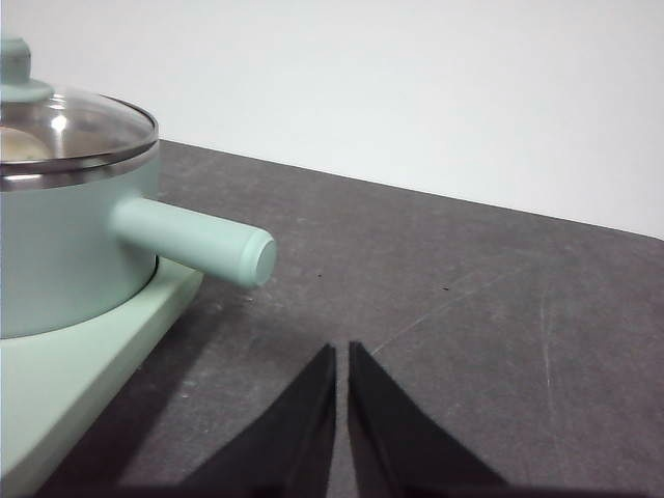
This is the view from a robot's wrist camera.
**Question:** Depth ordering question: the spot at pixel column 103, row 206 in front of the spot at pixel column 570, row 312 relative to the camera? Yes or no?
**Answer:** Yes

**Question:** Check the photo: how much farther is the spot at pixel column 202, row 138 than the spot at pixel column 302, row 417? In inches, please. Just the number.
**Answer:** 26.2

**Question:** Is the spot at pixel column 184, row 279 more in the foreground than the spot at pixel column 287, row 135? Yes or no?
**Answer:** Yes

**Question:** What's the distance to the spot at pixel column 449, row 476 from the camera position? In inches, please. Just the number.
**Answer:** 2.7

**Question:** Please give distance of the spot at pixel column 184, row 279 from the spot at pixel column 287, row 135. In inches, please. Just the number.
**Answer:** 18.4

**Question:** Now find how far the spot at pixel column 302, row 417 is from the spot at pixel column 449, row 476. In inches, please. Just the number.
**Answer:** 1.1

